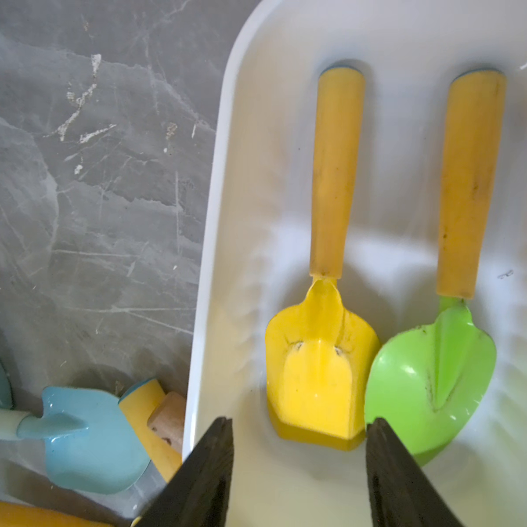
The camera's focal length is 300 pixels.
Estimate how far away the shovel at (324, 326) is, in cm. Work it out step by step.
True size ~ 17.4 cm
Edge pixels: (304, 441), (360, 127)
Size in pixels = sqrt((360 - 304)**2 + (441 - 127)**2) = 319 px
Depth = focal length * true size / size in pixels = 300 * 17.4 / 319 = 16.4 cm
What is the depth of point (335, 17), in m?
0.126
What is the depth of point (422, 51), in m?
0.140
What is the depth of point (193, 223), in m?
0.200
